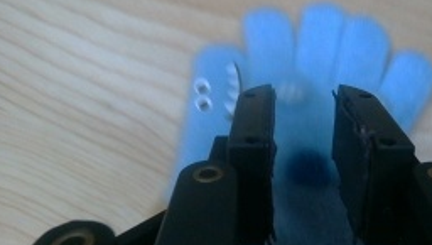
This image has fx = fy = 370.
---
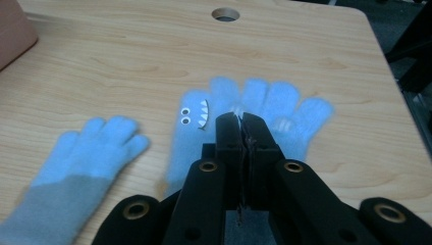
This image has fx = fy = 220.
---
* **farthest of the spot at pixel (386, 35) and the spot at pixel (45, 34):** the spot at pixel (386, 35)
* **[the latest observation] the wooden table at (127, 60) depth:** 0.30 m
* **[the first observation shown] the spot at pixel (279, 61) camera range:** 0.13 m
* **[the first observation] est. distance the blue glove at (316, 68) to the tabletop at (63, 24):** 0.10 m
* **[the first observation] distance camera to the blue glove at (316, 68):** 0.13 m
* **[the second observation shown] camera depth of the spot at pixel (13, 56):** 0.29 m
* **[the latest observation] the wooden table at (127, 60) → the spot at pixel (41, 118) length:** 0.12 m
